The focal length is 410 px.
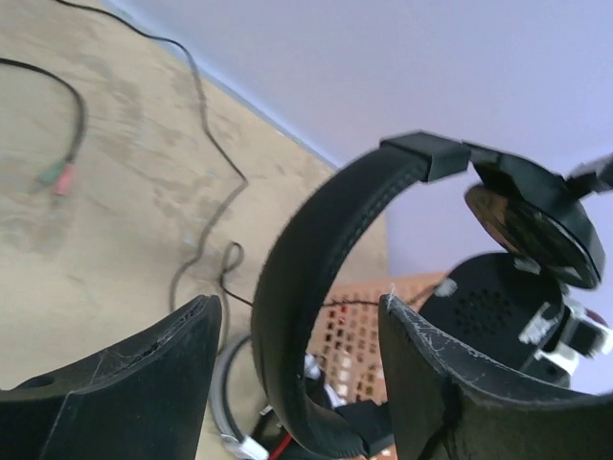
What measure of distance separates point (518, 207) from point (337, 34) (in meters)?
0.43

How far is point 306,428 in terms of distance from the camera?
168 mm

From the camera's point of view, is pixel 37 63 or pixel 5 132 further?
pixel 37 63

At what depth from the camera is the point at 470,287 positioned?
0.800 ft

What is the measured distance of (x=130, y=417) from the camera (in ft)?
0.25

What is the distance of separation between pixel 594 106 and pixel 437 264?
433mm

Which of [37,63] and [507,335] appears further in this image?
[37,63]

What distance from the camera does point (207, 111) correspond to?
0.58 meters

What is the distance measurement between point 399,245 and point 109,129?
28.63 inches

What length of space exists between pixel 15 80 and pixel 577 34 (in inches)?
25.72

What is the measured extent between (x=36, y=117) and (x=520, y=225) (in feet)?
1.39

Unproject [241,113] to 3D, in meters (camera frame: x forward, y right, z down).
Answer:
(0.643, -0.100, -0.180)

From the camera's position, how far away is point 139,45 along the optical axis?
1.667 ft

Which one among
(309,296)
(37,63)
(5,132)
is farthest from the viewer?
(37,63)

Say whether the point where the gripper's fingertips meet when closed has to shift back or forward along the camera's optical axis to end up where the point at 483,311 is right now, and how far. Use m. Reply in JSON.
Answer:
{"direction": "forward", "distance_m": 0.088}

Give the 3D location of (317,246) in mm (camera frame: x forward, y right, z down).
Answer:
(141, 4, 6)

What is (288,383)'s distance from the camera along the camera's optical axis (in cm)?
15.0

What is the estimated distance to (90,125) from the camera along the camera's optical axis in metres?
0.44

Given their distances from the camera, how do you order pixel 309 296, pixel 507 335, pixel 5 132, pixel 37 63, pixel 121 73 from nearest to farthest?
pixel 309 296 → pixel 507 335 → pixel 5 132 → pixel 37 63 → pixel 121 73

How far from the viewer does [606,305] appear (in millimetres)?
730

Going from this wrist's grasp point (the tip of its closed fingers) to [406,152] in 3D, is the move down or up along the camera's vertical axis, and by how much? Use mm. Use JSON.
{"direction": "up", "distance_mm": 55}

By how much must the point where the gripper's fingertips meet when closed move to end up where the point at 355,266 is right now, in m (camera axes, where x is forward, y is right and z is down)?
(0.702, 0.105, 0.050)

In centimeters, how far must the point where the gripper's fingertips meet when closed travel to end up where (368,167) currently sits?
5.6

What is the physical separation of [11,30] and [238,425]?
492 millimetres

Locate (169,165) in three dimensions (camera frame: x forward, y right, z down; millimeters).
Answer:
(511, -168, -79)

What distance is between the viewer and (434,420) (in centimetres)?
7.4

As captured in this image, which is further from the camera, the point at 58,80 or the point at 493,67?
the point at 493,67
